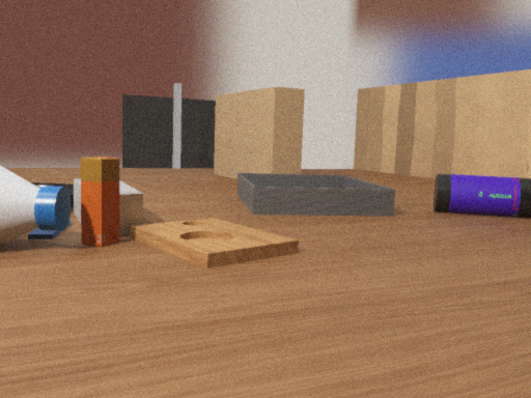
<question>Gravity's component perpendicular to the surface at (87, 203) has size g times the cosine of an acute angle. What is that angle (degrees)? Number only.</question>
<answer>90</answer>
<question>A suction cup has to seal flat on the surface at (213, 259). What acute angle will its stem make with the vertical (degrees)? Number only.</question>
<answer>90</answer>
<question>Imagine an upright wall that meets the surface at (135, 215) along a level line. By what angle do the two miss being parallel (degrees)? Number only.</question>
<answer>0</answer>
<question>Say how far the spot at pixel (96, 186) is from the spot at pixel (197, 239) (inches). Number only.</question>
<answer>3.2</answer>
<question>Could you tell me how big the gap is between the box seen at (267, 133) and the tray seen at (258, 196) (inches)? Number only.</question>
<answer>3.6</answer>
